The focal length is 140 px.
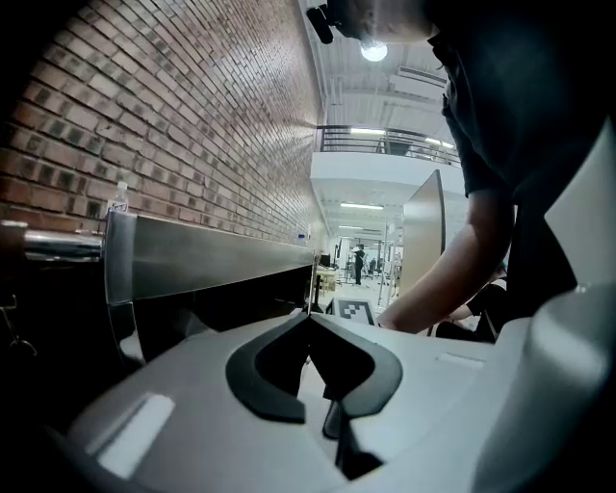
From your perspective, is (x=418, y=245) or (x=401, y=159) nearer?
(x=418, y=245)

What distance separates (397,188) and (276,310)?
3.13 metres

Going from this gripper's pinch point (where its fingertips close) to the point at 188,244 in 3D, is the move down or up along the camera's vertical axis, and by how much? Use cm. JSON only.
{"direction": "up", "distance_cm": 5.4}

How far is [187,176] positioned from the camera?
1.617 ft

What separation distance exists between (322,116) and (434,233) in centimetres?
399.4

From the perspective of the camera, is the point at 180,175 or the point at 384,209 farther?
the point at 384,209

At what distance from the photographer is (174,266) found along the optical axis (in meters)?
0.12

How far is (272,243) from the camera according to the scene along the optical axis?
0.34m

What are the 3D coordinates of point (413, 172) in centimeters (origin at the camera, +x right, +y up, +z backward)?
(206.5, 142.4, -232.3)

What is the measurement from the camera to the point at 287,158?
1549 millimetres

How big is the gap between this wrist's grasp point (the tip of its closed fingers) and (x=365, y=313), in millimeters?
118

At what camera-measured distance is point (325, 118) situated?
324.1 centimetres

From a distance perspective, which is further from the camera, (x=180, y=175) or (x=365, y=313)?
(x=180, y=175)

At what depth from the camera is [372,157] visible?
2493mm

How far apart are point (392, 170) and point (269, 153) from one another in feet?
7.90

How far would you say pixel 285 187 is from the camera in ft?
5.31

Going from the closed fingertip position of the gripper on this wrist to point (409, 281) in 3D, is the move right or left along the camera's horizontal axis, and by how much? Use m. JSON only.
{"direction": "right", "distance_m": 1.168}

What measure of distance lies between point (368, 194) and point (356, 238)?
2112 millimetres

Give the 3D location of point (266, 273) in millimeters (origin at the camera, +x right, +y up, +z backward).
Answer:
(-94, -65, -314)

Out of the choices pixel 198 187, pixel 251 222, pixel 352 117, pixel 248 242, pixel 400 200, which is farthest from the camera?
pixel 352 117

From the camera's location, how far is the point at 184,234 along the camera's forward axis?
0.13m

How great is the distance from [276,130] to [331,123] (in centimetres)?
378.4

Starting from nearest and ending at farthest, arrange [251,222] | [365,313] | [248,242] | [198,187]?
1. [365,313]
2. [248,242]
3. [198,187]
4. [251,222]

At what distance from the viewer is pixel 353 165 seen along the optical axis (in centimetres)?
256.2

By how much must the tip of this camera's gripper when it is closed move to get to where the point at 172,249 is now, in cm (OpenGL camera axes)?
(-14.8, 4.8, -0.8)

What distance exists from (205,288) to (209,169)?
0.72 m

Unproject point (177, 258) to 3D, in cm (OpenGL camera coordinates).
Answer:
(-13.9, -1.4, -12.4)
